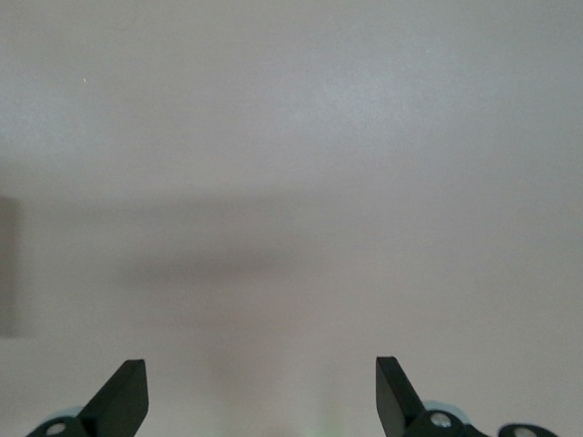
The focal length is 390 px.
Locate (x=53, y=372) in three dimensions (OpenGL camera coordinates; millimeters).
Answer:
(-422, -273, -677)

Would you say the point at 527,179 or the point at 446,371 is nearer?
the point at 527,179

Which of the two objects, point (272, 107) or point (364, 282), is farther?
point (364, 282)

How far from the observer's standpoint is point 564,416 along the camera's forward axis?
66.6 centimetres

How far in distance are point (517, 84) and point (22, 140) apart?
0.75 m

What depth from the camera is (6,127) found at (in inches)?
23.44

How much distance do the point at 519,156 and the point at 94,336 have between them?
0.75 meters

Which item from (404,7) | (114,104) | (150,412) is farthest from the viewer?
(150,412)

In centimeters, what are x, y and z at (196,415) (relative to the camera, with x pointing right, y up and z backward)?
(-17.0, -35.3, -68.5)

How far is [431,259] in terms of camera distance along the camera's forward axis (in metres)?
0.62

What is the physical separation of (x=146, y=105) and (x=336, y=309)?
0.44 metres

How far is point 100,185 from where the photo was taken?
0.61m

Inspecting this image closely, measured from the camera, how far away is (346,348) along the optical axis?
2.140 feet

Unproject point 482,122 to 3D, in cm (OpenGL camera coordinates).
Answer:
(28.3, 14.3, -57.6)

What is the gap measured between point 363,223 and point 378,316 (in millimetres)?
160

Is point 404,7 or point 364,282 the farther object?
point 364,282

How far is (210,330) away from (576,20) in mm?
716

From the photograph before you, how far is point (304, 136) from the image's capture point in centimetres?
58.7

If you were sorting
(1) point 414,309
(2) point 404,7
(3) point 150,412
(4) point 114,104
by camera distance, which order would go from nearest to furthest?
(2) point 404,7
(4) point 114,104
(1) point 414,309
(3) point 150,412

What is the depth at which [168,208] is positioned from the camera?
2.016 ft

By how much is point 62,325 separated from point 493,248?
0.73 metres

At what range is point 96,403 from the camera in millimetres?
114

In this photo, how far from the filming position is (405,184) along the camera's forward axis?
597 millimetres
